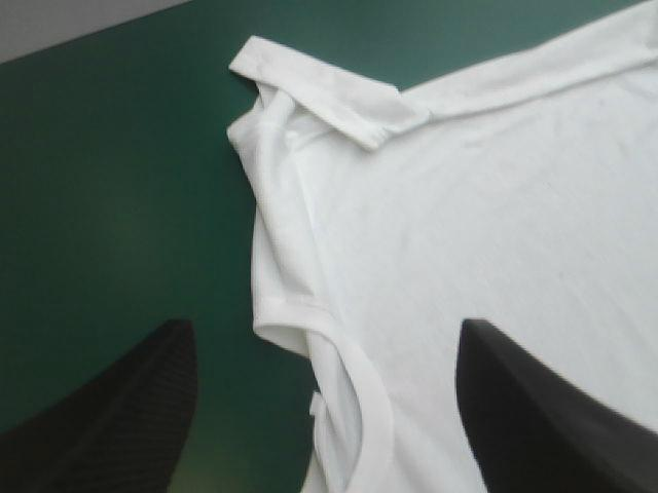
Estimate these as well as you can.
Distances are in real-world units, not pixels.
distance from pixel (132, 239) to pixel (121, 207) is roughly 1.4 in
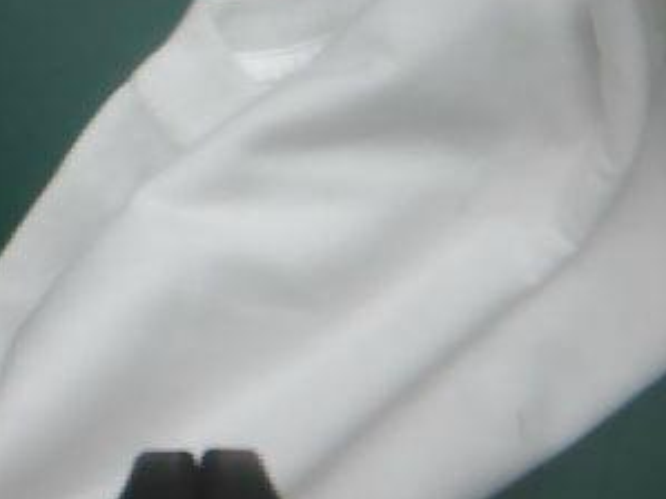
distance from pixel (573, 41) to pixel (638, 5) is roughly 0.6 in
